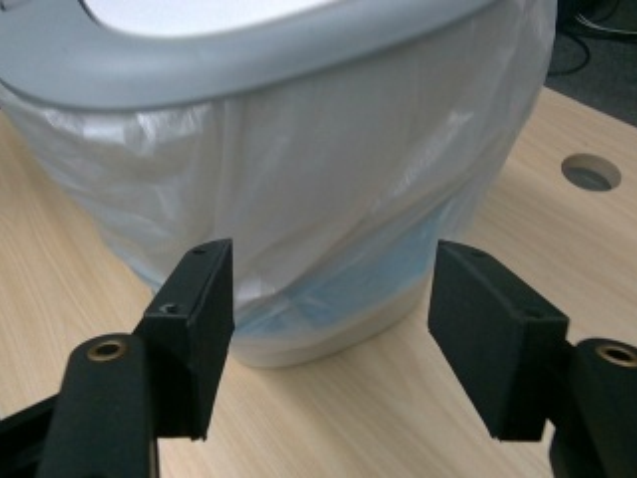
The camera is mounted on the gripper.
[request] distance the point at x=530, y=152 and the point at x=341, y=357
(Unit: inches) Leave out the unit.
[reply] 11.1
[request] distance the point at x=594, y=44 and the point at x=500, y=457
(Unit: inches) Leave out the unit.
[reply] 79.6
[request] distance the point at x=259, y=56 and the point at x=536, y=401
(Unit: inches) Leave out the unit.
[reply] 4.0
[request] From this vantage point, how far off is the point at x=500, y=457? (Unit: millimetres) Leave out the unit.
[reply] 278
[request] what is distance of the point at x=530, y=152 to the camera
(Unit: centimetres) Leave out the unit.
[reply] 43.6
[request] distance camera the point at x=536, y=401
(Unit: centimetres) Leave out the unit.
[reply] 7.7
